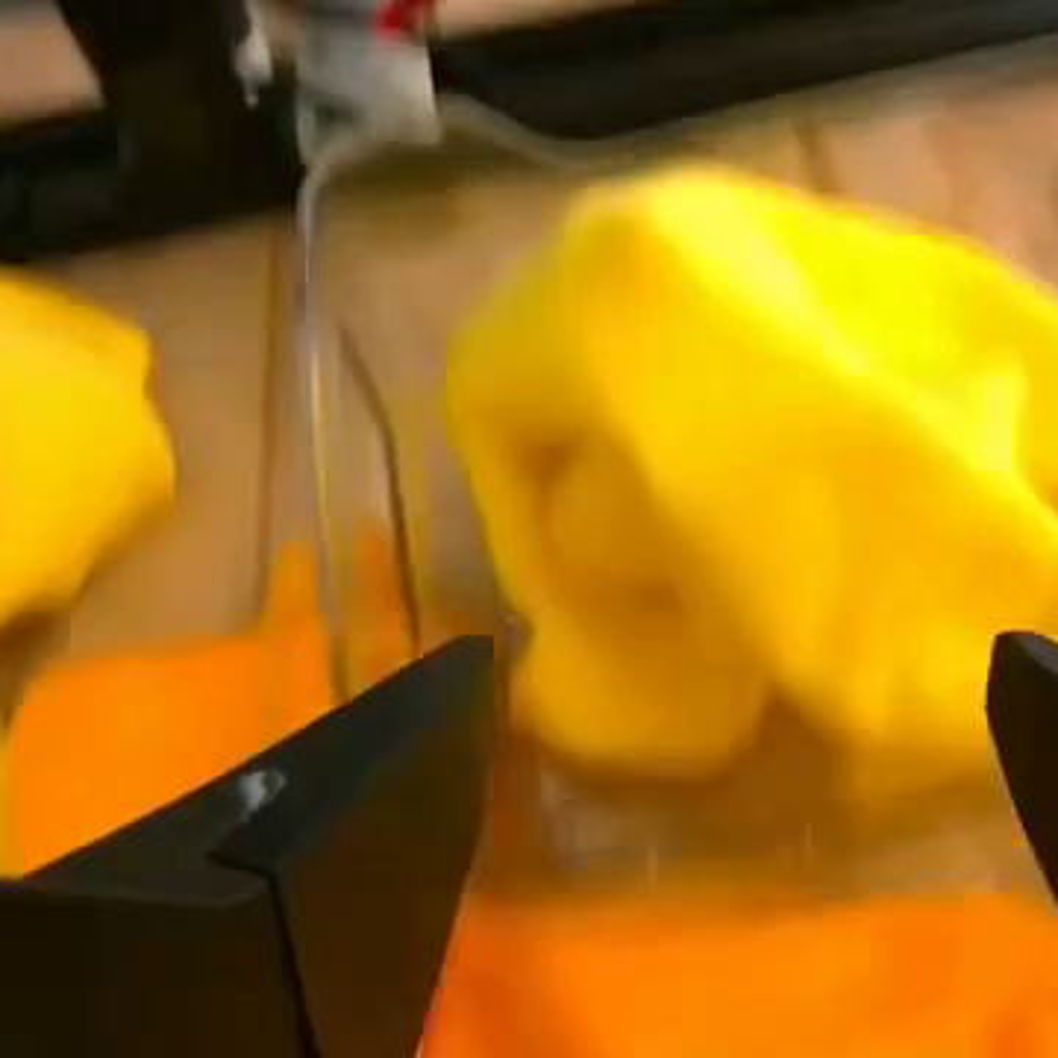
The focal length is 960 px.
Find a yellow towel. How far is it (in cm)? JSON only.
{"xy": [789, 409], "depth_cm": 15.2}
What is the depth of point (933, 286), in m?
0.185
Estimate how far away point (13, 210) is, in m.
0.337
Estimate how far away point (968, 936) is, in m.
0.191
